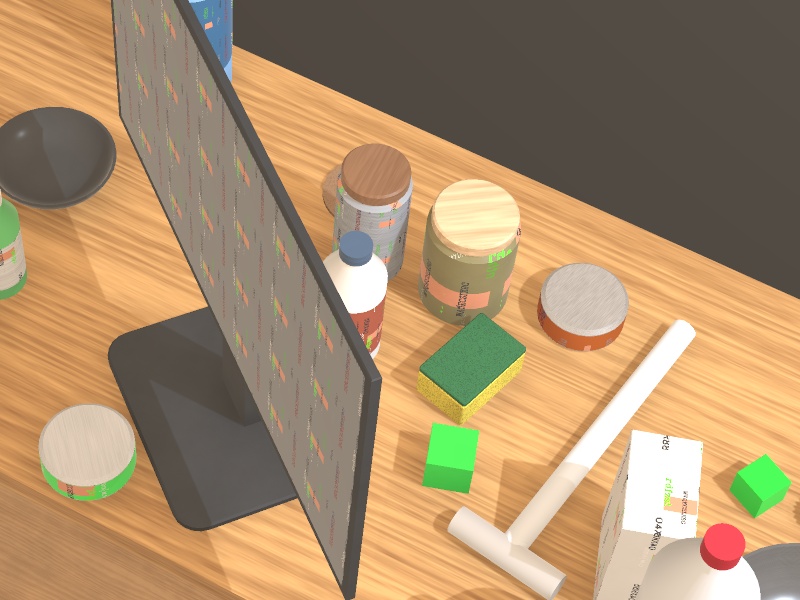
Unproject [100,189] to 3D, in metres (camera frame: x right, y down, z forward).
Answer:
(-0.293, -0.108, 1.863)

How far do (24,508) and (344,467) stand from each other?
1.107 m

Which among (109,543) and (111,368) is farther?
(109,543)

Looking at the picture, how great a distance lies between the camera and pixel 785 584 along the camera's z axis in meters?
1.686

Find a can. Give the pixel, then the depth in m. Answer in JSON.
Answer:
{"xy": [87, 451], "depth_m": 1.686}

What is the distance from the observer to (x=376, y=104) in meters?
2.457

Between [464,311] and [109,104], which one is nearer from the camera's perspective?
[464,311]

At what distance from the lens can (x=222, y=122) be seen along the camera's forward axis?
141.5 centimetres

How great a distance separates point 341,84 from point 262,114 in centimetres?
50.9

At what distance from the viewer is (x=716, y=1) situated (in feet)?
6.710

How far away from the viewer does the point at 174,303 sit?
71.80 inches

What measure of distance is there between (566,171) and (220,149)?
0.990 m

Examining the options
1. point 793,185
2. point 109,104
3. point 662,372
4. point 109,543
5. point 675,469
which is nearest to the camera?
point 675,469

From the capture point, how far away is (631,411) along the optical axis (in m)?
1.769

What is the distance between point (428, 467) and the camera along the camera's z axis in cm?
170.2

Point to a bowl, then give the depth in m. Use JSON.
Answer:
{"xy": [54, 157], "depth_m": 1.907}

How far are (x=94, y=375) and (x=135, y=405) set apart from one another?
0.184 feet

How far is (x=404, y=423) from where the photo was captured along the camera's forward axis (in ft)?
5.797

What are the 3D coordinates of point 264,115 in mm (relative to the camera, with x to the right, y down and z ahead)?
(-140, -190, 1963)
